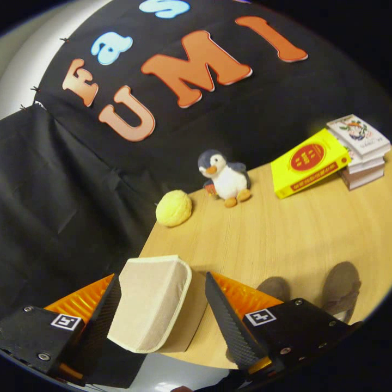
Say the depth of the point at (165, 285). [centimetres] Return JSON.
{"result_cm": 28.5}

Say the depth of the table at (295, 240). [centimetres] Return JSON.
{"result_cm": 39.0}

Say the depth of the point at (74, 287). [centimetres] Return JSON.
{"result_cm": 65.2}

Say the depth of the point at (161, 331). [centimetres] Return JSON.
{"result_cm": 21.6}

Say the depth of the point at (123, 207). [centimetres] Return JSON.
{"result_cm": 107.0}

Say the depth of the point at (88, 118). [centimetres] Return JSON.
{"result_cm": 84.2}

